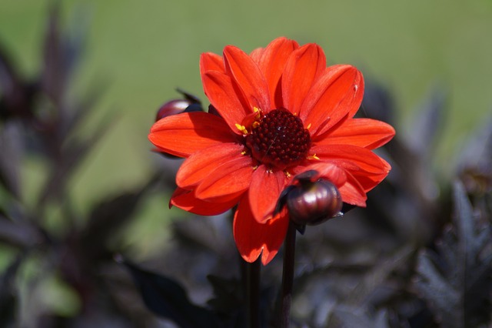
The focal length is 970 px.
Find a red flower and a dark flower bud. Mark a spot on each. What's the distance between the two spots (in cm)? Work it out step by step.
Red flower: at (271, 137), depth ~ 32.3 cm
Dark flower bud: at (313, 202), depth ~ 28.5 cm
Gap in the image plane ~ 2.3 cm
Depth gap = 32.3 - 28.5 = 3.8 cm
Distance = sqrt(gap in the image plane**2 + depth gap**2) = sqrt(2.3**2 + 3.8**2) = 4.4 cm
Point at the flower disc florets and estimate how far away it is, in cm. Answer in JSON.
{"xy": [279, 139], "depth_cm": 31.7}
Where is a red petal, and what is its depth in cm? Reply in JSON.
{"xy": [189, 133], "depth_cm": 31.9}
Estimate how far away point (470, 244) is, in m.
0.362
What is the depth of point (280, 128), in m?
0.323
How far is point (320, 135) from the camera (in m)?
0.328
